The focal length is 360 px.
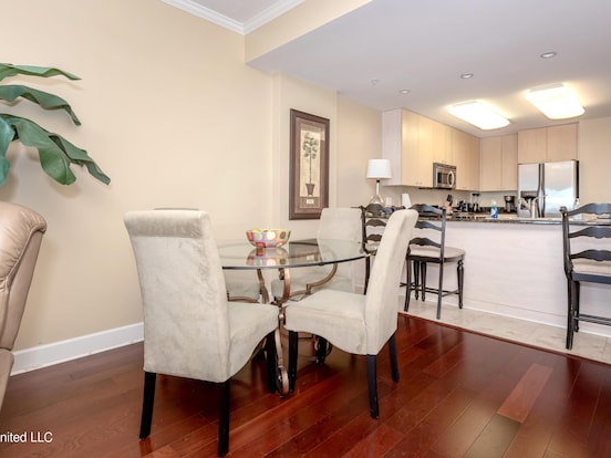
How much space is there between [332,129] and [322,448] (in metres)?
3.37

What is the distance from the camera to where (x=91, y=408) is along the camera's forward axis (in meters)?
1.85

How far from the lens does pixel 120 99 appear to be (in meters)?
2.61

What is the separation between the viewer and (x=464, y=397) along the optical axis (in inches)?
75.5

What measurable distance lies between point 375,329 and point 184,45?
106 inches

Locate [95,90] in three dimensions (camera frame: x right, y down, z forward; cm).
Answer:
(-144, -96, 249)

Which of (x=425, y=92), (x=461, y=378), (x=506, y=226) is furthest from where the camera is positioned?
(x=425, y=92)

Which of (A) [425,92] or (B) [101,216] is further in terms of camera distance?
(A) [425,92]

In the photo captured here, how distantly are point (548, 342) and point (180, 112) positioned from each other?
3406 millimetres

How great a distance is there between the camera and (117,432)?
5.43 feet

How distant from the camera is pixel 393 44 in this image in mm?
2982

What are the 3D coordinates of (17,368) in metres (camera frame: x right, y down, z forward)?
(-1.78, 0.86, 2.25)

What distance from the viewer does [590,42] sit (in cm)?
286

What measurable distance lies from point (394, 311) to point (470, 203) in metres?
5.98

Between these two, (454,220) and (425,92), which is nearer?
(454,220)

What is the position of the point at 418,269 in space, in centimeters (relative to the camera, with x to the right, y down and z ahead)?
(122, 43, 379)

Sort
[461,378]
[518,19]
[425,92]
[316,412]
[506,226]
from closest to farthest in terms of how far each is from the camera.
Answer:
[316,412] → [461,378] → [518,19] → [506,226] → [425,92]

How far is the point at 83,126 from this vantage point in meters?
2.45

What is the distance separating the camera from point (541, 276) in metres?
3.09

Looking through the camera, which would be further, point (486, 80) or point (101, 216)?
point (486, 80)

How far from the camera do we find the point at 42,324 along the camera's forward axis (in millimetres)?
2349

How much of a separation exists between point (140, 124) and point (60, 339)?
160 cm

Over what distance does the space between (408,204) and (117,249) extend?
3927mm
